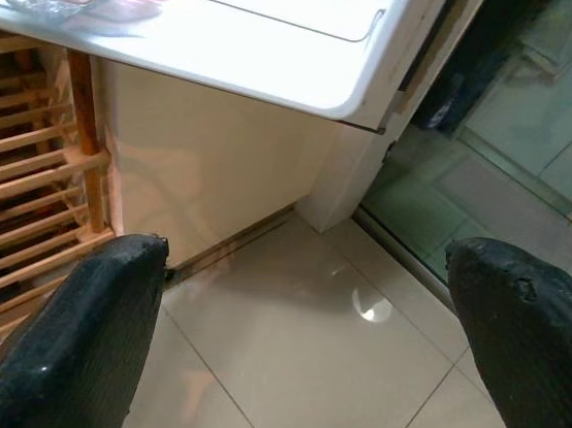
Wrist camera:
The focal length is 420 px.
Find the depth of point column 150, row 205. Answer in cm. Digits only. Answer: 70.5
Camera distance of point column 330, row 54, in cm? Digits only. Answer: 29.2
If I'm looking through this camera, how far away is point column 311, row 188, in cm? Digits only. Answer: 108.8
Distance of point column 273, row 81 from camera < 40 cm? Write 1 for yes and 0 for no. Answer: 1
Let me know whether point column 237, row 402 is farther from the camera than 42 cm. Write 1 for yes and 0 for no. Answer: 1
